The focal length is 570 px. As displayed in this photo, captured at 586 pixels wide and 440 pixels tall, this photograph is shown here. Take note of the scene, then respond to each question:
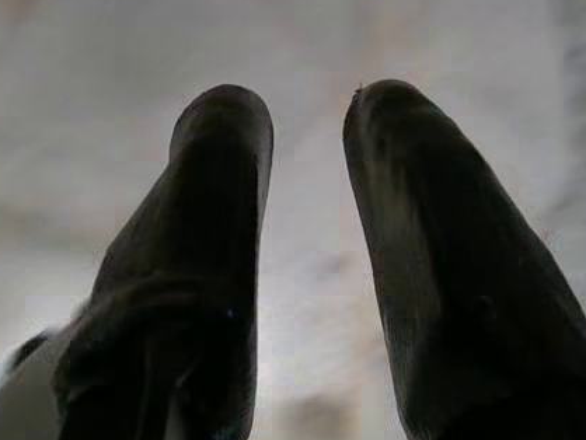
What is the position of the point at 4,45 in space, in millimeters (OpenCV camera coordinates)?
(-314, -191, 609)

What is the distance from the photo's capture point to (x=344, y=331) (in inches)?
25.90

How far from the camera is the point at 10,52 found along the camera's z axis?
610 millimetres

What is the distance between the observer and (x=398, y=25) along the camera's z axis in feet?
2.35

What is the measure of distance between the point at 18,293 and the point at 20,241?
56 millimetres

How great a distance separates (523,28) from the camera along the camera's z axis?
798 millimetres

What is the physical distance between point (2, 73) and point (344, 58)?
15.11 inches

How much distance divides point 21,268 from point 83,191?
10.7cm

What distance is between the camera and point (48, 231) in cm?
62.6

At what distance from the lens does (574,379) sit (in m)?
0.10

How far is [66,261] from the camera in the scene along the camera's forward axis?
63.0cm

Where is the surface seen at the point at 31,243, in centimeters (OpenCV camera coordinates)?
(-28.5, 2.4, 62.6)

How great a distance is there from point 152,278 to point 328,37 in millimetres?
609

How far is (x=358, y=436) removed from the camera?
26.49 inches

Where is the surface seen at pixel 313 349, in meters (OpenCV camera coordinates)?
(0.022, 0.145, 0.658)

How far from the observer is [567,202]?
0.79 m
